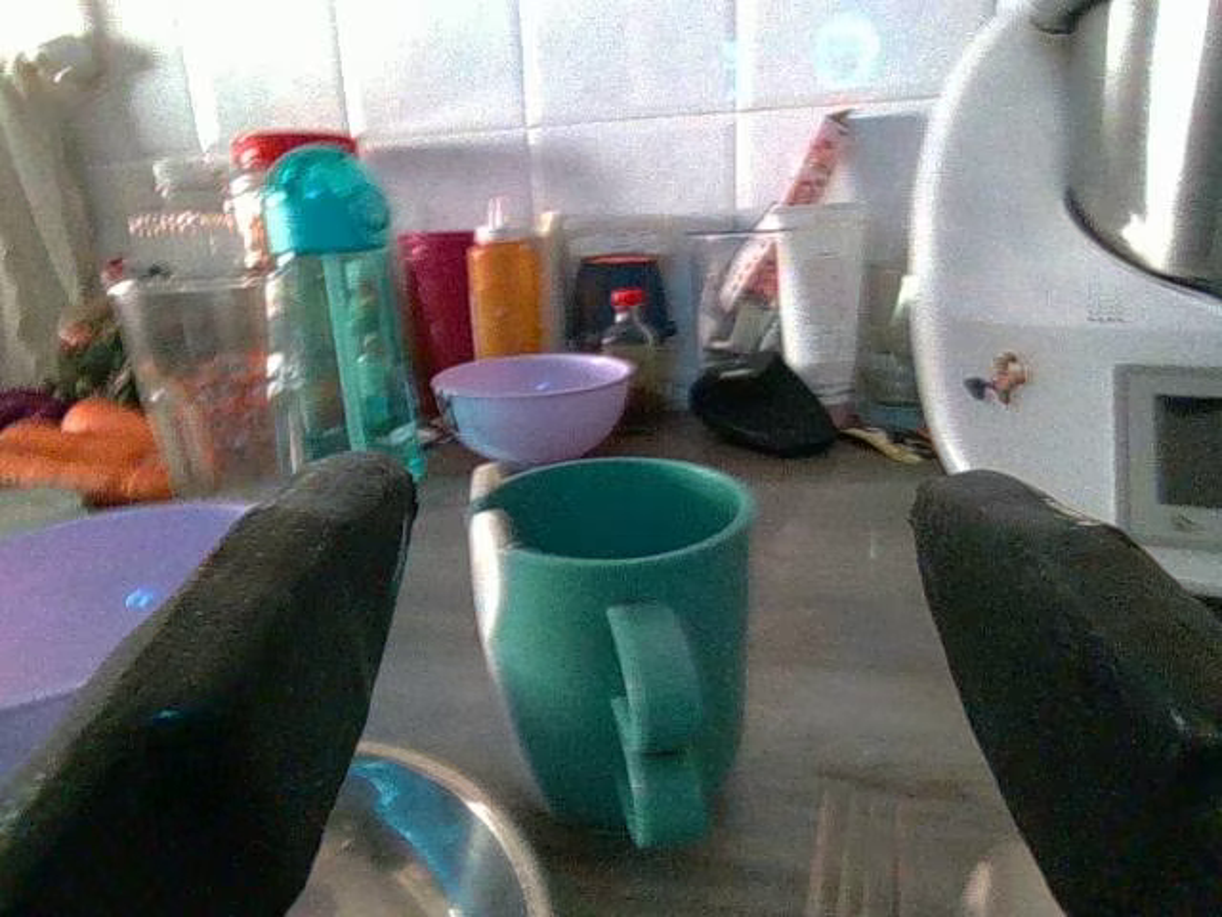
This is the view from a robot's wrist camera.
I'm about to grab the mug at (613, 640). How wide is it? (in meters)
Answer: 0.071 meters.
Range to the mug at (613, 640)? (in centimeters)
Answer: 18.7 centimeters.
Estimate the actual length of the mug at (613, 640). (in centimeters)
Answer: 11.1 centimeters.
